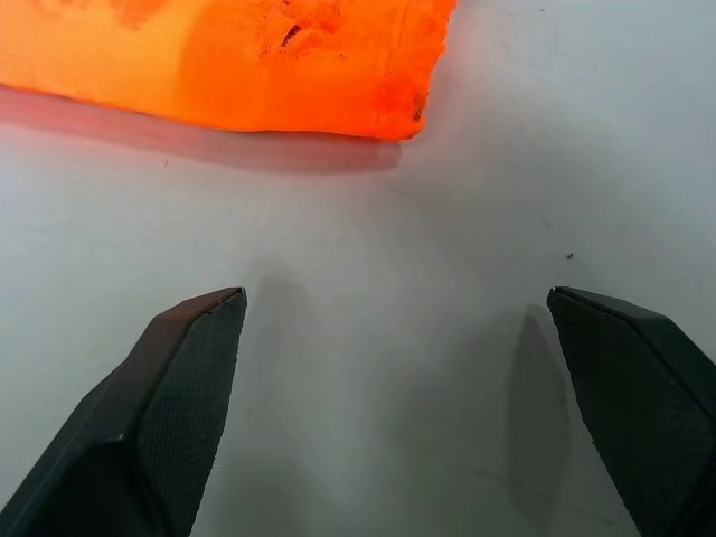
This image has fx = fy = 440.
point 689,233 camera distance: 11.1 centimetres
greater camera distance (point 198,448, point 233,151): point 233,151
depth to point 135,190: 13.0 centimetres
camera range to point 514,358: 10.3 centimetres
point 591,53 depth (from camera): 14.4 centimetres
